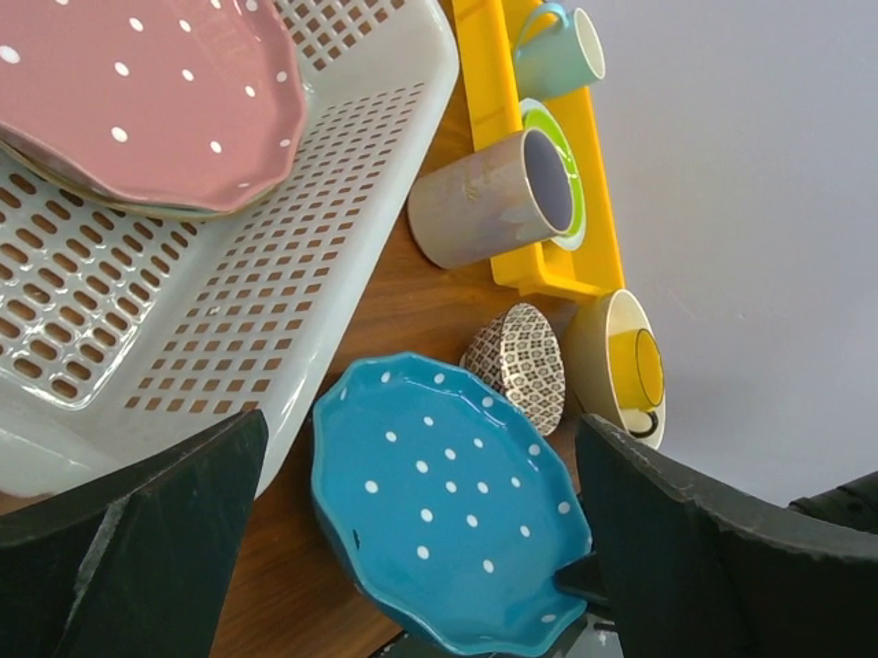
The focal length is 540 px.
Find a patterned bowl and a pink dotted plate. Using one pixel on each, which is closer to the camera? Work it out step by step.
Patterned bowl: at (449, 513), depth ≈ 32.0 cm
Pink dotted plate: at (157, 102), depth ≈ 25.6 cm
Comparison: 25.6 < 32.0
Closer to the camera: pink dotted plate
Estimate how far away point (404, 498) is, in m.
0.31
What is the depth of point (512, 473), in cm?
37.3
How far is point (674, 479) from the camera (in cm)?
9.3
